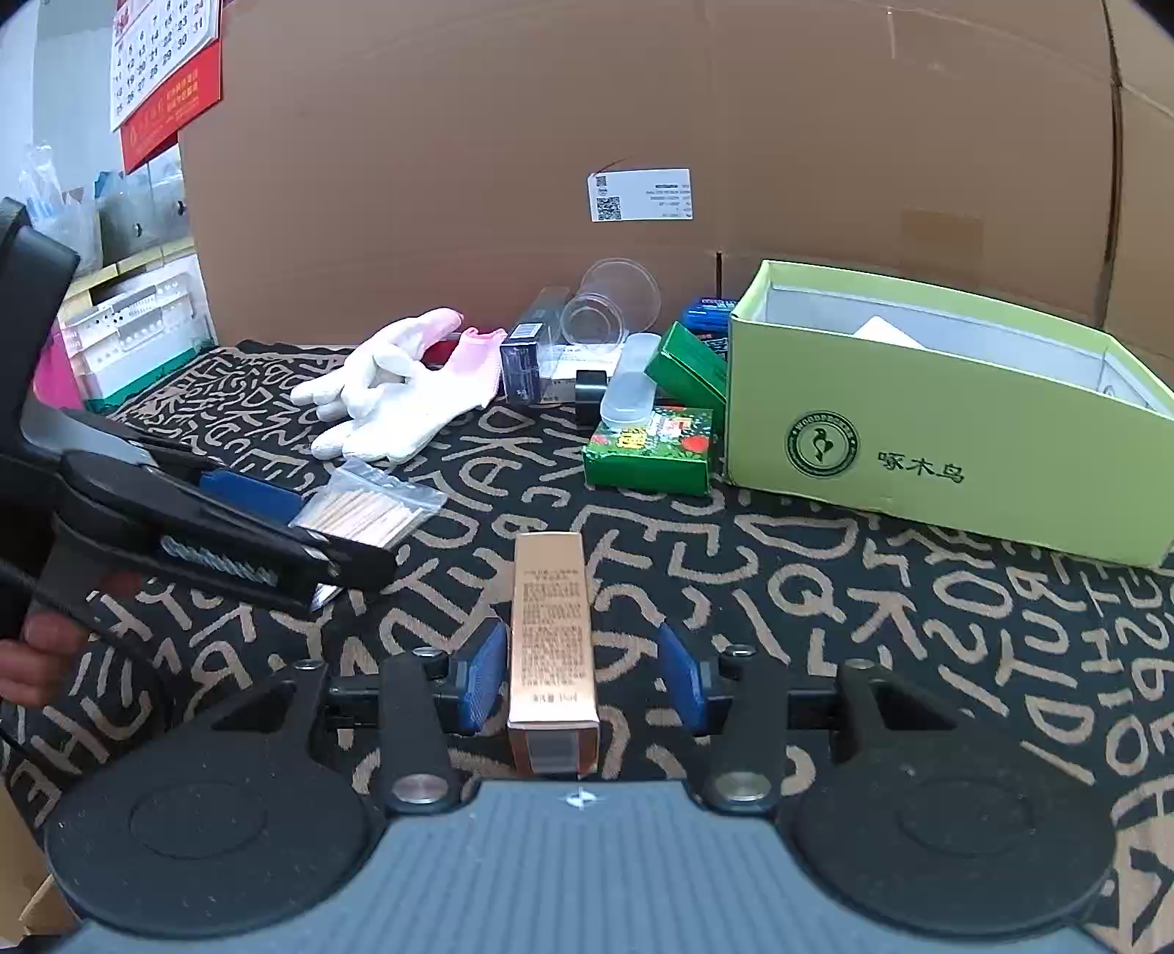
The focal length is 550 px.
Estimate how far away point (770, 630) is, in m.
0.194
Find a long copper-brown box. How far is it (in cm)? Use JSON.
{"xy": [552, 723], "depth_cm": 12.6}
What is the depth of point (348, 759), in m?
0.150
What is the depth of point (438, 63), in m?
0.347
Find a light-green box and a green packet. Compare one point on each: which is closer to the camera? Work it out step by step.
Light-green box: pixel (1025, 428), depth: about 18.4 cm
Green packet: pixel (662, 455), depth: about 26.6 cm
Depths: 18.4 < 26.6
Answer: light-green box
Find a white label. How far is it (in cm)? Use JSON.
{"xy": [637, 194], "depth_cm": 37.2}
